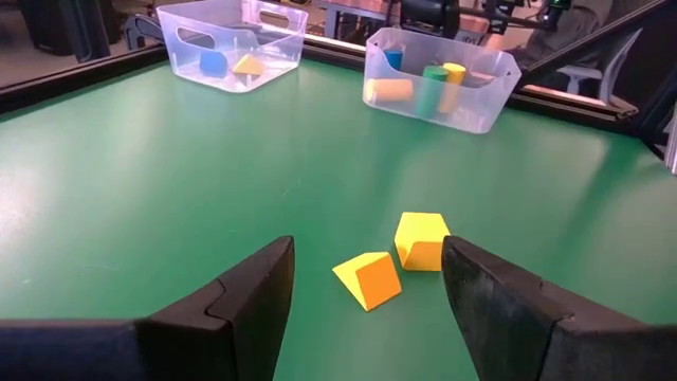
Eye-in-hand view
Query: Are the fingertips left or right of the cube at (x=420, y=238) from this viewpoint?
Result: Left.
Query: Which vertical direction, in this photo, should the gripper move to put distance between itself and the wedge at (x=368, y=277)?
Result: Up.
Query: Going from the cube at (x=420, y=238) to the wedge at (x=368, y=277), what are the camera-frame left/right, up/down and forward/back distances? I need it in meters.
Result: Left: 0.036 m, down: 0.023 m, back: 0.015 m.
